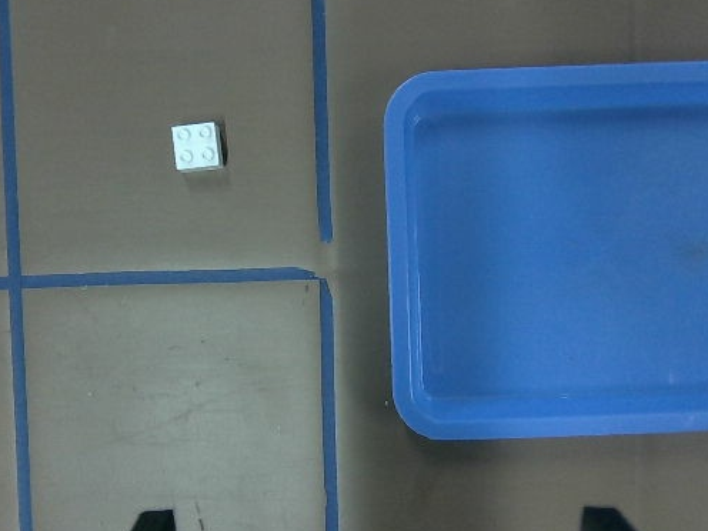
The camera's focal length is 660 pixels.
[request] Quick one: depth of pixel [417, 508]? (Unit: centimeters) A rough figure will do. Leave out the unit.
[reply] 51
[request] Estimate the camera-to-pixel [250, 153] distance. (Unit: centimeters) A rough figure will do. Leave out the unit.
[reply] 50
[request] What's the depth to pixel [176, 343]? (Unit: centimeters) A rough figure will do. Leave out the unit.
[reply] 51
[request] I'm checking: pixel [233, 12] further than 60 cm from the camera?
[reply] No
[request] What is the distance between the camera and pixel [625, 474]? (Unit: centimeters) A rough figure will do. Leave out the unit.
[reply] 52
